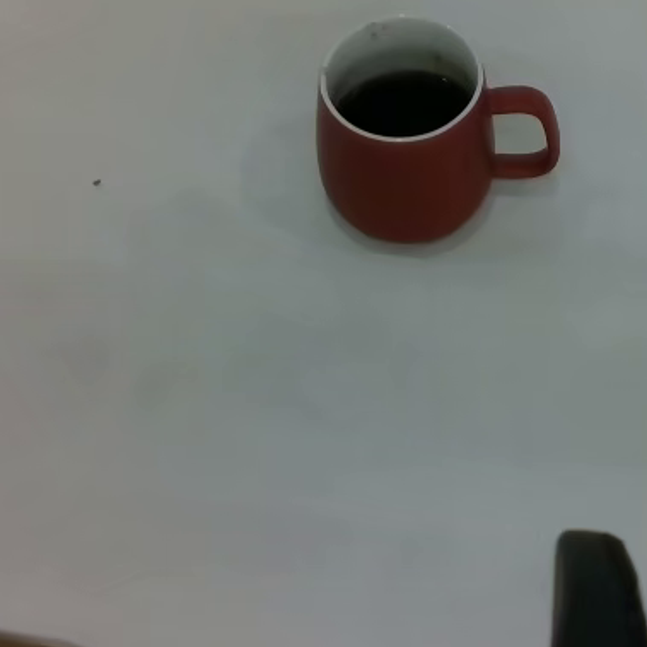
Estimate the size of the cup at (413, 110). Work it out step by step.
Real size: about 10.9 cm
Edge pixels: (362, 28), (477, 211)
Size in pixels = sqrt((477 - 362)^2 + (211 - 28)^2) = 216 px
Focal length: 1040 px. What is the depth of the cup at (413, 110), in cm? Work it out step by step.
Distance = focal length * real size / size in pixels = 1040 * 10.9 / 216 = 52.5 cm
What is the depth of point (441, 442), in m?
0.501
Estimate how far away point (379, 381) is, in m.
0.518
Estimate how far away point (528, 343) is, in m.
0.526
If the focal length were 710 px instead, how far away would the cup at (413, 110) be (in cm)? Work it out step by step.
Distance = focal length * real size / size in pixels = 710 * 10.9 / 216 = 35.8 cm
